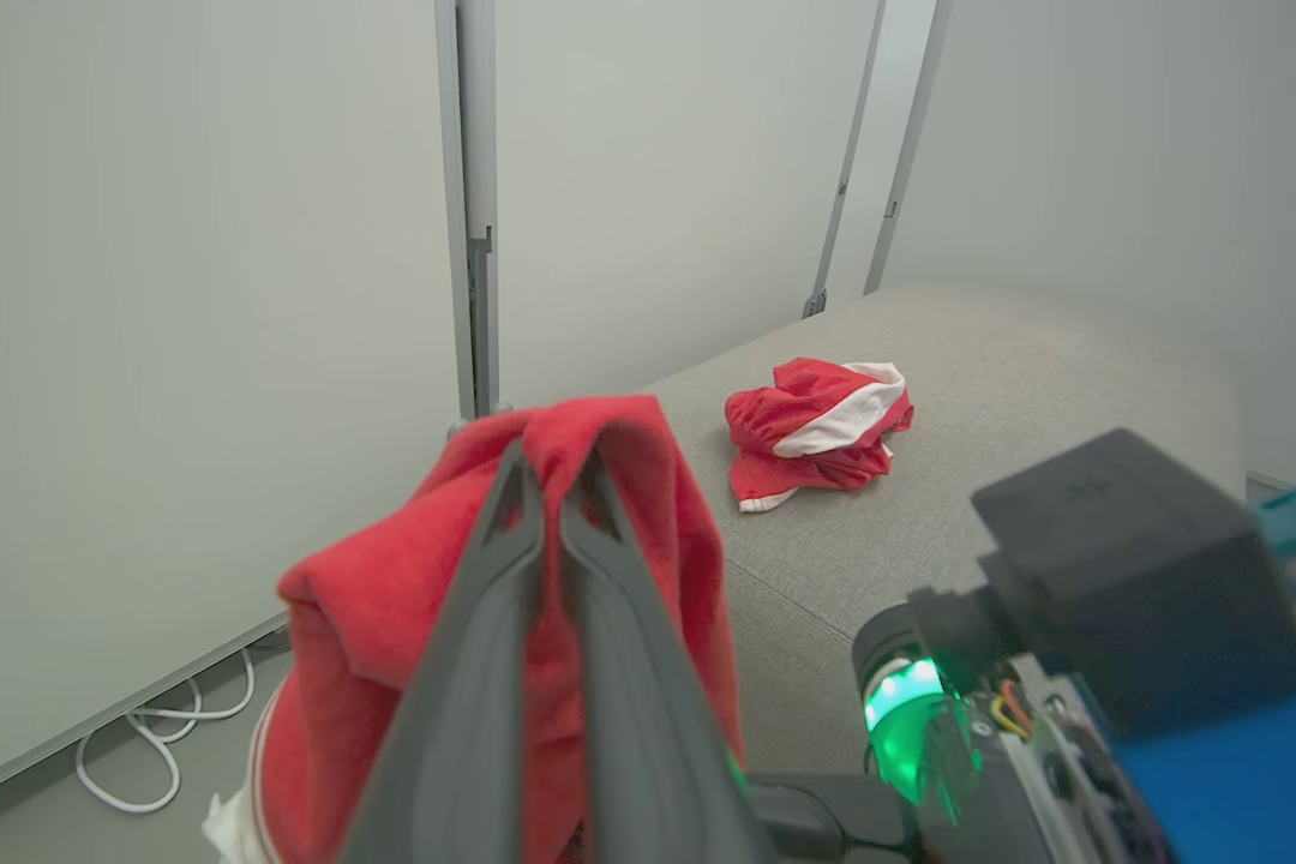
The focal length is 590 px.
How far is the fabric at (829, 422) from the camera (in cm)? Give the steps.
True size ≈ 14.1 cm
Endpoints: (738, 445), (910, 403)
Size in the image = √((910 − 738)² + (445 − 403)²) = 177 px
Depth = focal length × true size / size in the image = 590 × 14.1 / 177 = 47.0 cm
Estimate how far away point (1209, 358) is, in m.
0.848
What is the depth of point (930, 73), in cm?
119.9
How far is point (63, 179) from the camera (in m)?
0.439
